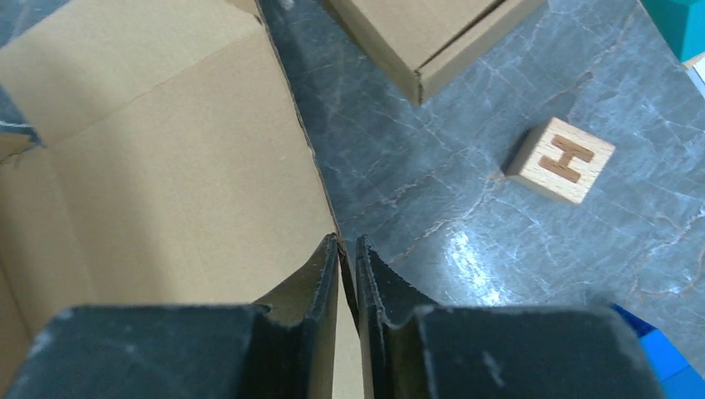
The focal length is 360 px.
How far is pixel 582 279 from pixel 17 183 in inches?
14.07

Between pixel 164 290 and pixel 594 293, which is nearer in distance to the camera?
pixel 594 293

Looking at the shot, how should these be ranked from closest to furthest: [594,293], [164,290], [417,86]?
1. [417,86]
2. [594,293]
3. [164,290]

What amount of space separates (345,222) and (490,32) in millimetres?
119

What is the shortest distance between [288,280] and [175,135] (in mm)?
161

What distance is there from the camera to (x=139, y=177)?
0.732 feet

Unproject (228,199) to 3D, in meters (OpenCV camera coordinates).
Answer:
(-0.072, 0.000, 0.210)

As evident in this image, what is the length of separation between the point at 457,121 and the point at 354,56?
0.069m

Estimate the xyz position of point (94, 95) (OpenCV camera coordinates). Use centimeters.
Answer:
(-15.8, -6.5, 22.0)

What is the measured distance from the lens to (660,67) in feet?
0.578

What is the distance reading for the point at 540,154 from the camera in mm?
160

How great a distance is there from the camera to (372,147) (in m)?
0.204

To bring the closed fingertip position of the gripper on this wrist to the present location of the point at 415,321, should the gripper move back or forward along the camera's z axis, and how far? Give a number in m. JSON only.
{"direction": "back", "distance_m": 0.110}

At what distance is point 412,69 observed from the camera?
0.149 metres

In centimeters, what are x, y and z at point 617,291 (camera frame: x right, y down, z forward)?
(13.7, 4.7, 18.3)

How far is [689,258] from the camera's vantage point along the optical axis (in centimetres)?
17.7

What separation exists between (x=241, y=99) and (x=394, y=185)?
100 millimetres

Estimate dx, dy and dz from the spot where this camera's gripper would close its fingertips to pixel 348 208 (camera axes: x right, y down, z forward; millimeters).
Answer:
(0, -12, 58)

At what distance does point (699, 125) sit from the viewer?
6.85 inches

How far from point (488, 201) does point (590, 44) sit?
9.4 centimetres

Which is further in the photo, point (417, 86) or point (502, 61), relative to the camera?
point (502, 61)

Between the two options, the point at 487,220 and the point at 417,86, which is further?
the point at 487,220

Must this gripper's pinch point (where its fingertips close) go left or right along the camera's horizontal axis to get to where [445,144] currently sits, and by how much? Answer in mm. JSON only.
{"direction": "right", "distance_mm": 53}

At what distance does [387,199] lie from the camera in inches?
8.01

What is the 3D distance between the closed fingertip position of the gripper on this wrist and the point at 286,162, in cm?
7.3

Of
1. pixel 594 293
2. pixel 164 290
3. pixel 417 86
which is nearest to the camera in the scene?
pixel 417 86

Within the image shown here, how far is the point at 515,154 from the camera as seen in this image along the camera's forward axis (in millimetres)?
190
